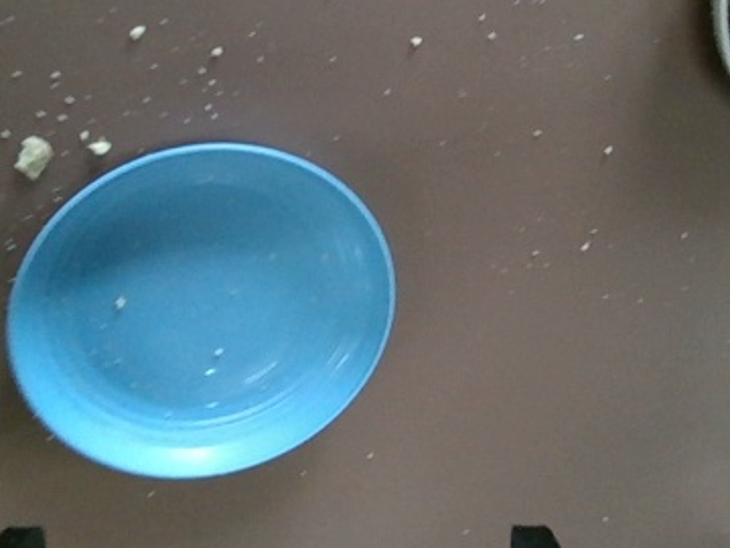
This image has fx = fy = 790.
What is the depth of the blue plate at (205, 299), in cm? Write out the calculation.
True size ≈ 19.6 cm
Opposite edges: (9, 311), (392, 311)
Size in the image = 392 - 9 = 383 px
Depth = focal length × true size / size in the image = 790 × 19.6 / 383 = 40.4 cm
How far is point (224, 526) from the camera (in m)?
0.501
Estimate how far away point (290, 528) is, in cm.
51.9
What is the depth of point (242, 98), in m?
0.382
